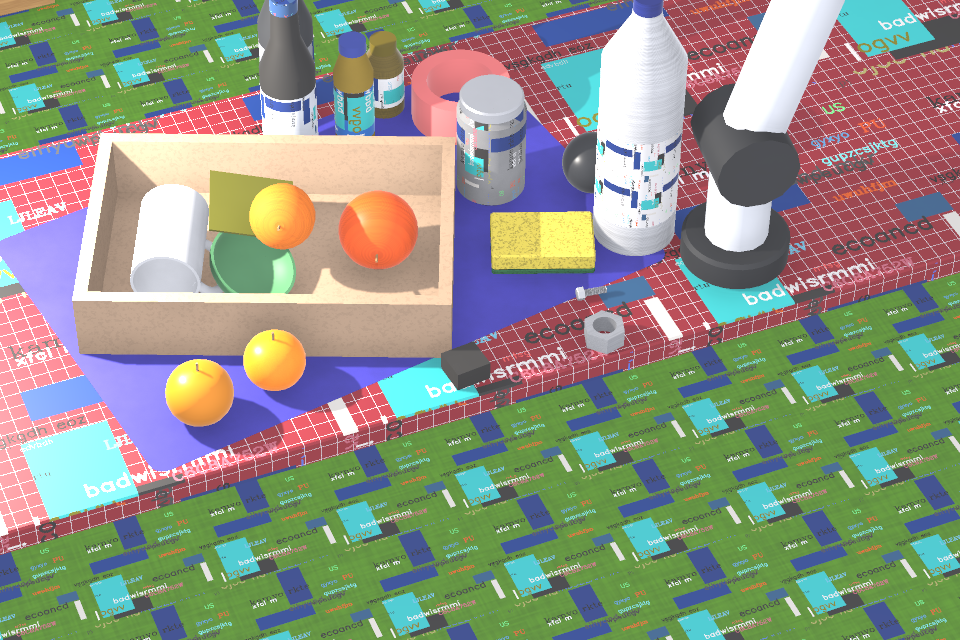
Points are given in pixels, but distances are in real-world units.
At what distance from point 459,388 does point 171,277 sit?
1.090 ft

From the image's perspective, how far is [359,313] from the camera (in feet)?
8.689

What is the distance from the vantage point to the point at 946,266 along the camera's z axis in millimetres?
2814

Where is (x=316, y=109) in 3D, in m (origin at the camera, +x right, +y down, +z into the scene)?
(-0.176, -0.227, 2.846)

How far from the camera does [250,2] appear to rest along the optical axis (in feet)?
13.567

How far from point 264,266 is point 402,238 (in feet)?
0.500

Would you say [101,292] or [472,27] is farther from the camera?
[472,27]

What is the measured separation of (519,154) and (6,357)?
1.912ft

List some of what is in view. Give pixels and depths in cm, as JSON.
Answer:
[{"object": "bolt", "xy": [589, 292], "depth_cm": 275.1}]

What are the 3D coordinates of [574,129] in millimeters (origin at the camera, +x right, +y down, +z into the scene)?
(106, -213, 2953)

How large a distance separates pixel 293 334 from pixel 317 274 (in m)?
0.123

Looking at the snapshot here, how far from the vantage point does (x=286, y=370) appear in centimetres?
262.0

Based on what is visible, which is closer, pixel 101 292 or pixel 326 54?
pixel 101 292

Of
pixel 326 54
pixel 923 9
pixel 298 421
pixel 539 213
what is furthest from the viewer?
pixel 326 54

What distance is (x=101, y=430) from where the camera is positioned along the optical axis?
2615 millimetres

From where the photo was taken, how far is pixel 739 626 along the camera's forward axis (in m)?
3.242

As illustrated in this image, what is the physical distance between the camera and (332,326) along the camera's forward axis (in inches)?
104.78

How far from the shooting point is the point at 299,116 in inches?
111.16
